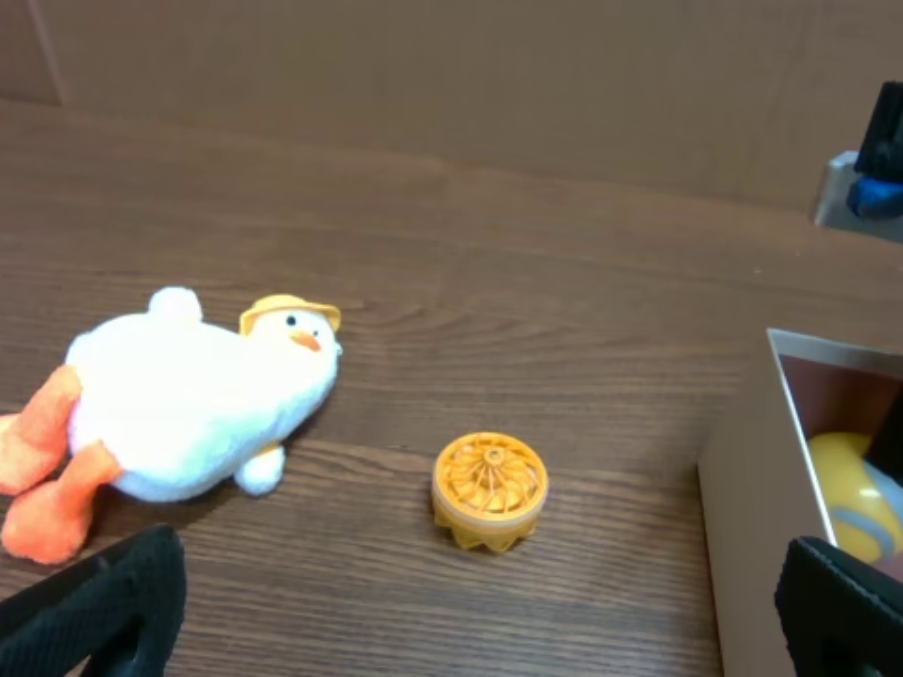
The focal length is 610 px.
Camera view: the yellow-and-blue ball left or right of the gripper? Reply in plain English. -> I'd say right.
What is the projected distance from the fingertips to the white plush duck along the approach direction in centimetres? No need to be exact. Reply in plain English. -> Close to 13 centimetres.
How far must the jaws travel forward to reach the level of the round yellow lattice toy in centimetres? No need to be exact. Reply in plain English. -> Something like 15 centimetres.
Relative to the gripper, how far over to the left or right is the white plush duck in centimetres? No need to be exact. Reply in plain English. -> It comes to 12 centimetres to the left.
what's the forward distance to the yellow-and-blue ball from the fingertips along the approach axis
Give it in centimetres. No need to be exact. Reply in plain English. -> 12 centimetres ahead.
